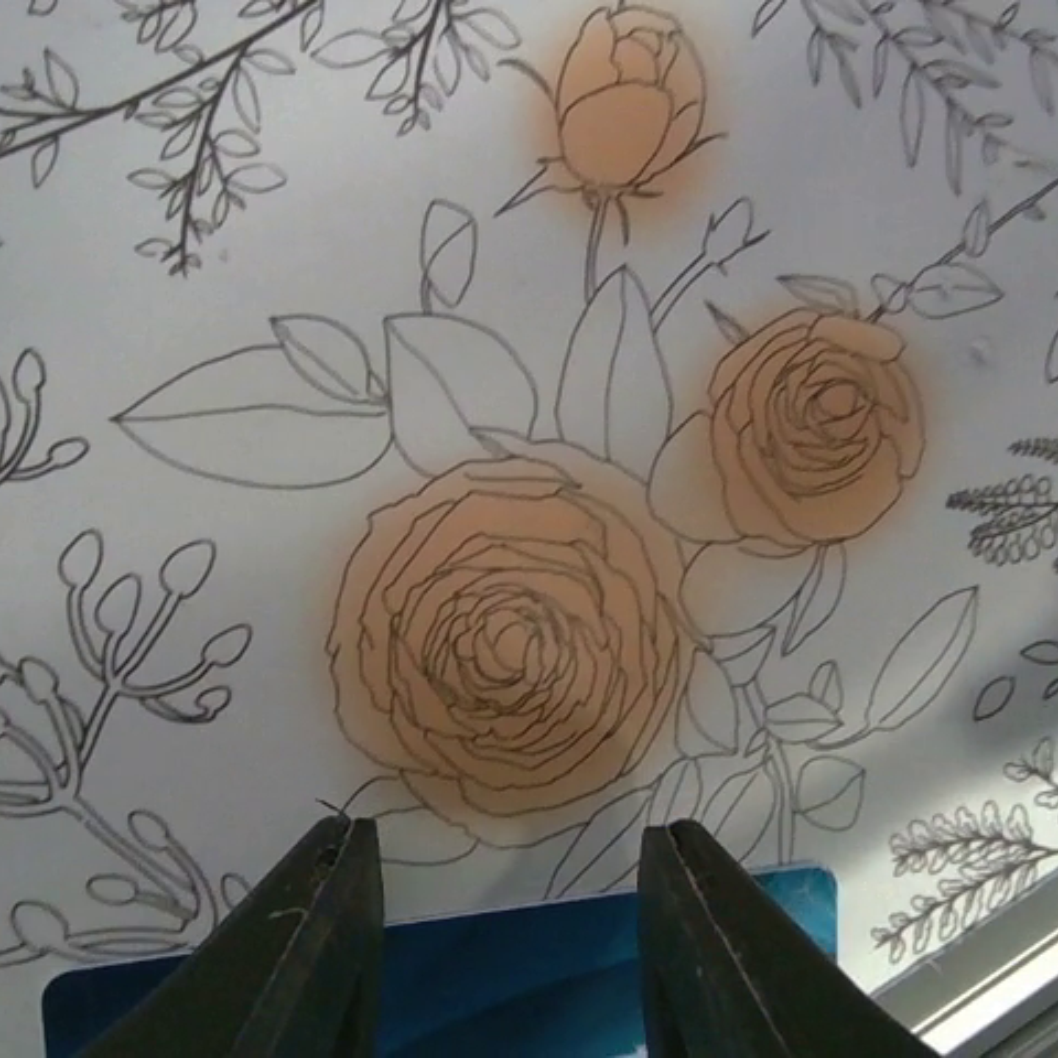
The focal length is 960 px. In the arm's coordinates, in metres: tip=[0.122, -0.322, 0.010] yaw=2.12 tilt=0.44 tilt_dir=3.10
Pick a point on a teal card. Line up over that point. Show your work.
Teal card: pixel (503, 981)
Spot straight below the gripper: (499, 846)
Gap right in the image ≈ 0.000 m
Gap up in the image ≈ -0.014 m
Image right, in the arm's axes = (cos(yaw), sin(yaw)) = (cos(2.12), sin(2.12)) = (-0.522, 0.853)
Image up, in the arm's axes = (-sin(yaw), cos(yaw)) = (-0.853, -0.522)
Move = gap right * image right + gap up * image up = 0.000 * (-0.522, 0.853) + (-0.014) * (-0.853, -0.522) = (0.012, 0.007) m
New position = tip + move = (0.122, -0.322) + (0.012, 0.007) = (0.134, -0.315) m
Distance to move = sqrt(0.012^2 + 0.007^2) = 0.014 m
Lined up before moving (within 0.02 m)? 0.014 < 0.02, so yes
